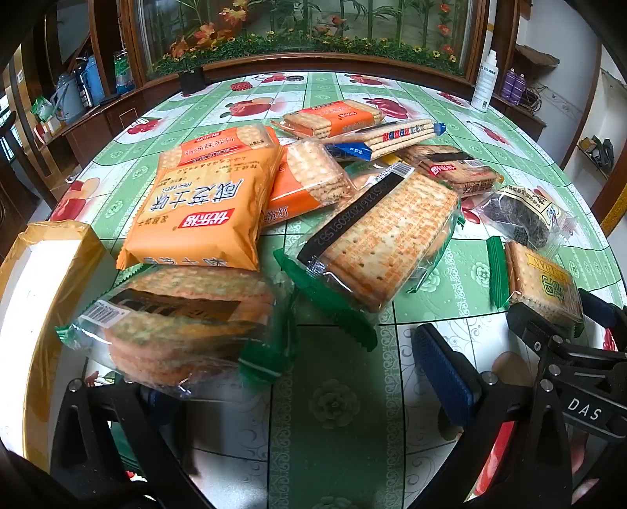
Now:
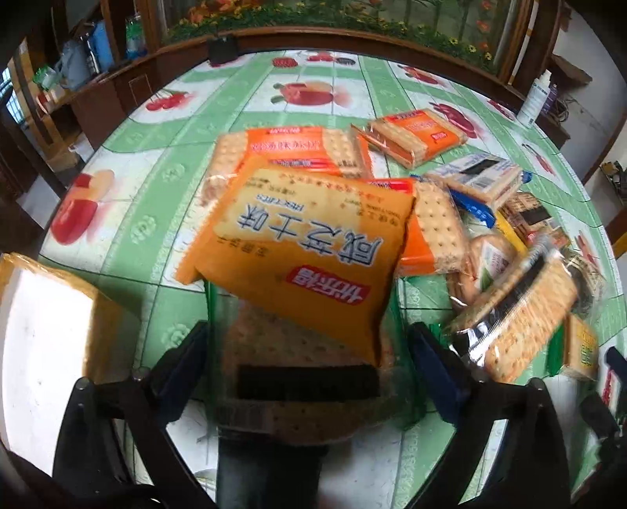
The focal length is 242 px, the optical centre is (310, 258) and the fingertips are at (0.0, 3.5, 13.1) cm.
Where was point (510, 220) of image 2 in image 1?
[411, 161]
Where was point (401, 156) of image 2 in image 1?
[306, 133]
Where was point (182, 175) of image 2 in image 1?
[145, 172]
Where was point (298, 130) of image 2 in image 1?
[218, 134]
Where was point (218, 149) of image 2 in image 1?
[161, 160]
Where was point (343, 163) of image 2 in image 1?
[253, 143]
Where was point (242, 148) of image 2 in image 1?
[178, 156]
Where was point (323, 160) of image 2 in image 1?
[239, 145]
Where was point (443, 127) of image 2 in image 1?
[357, 108]
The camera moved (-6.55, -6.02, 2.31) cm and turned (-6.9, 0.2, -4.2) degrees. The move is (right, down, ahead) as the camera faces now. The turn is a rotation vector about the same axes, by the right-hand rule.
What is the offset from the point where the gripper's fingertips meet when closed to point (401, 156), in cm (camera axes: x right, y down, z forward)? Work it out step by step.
In image 1: (306, 133)
Lens distortion: too large to triangulate
Depth by eye: about 16.5 cm
Right of the camera: about 7.0 cm
Down from the camera: about -7.9 cm
From the fingertips = (right, down, depth) - fingertips = (7.0, -7.9, 16.5) - (0.0, 3.5, 13.1) = (7.0, -11.4, 3.4) cm
Between the fingers? no
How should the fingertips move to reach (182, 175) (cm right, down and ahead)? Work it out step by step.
In image 1: (145, 172)
Lens distortion: too large to triangulate
Depth by eye: about 16.2 cm
Right of the camera: about -10.1 cm
Down from the camera: about -6.5 cm
From the fingertips = (right, down, depth) - fingertips = (-10.1, -6.5, 16.2) - (0.0, 3.5, 13.1) = (-10.1, -10.0, 3.1) cm
Between the fingers? no
